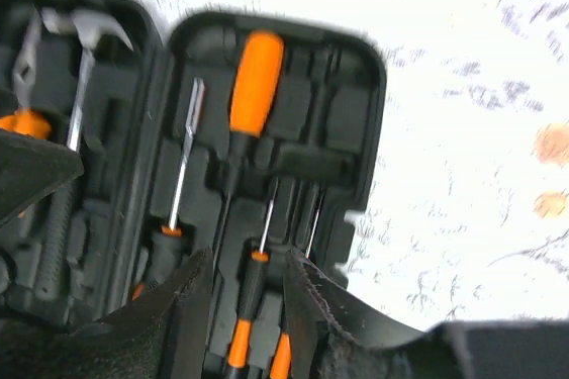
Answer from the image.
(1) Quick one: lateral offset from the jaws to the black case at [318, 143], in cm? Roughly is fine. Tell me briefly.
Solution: Approximately 5 cm to the right.
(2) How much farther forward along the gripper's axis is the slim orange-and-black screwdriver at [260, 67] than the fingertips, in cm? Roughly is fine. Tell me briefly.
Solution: About 15 cm along the axis.
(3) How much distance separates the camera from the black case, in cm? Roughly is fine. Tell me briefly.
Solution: Roughly 26 cm.
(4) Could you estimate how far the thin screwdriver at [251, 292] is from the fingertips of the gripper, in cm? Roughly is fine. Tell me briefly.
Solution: Around 12 cm, I'd say.
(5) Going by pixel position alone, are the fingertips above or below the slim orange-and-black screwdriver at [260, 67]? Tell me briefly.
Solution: In the camera image, the fingertips are below the slim orange-and-black screwdriver at [260, 67].
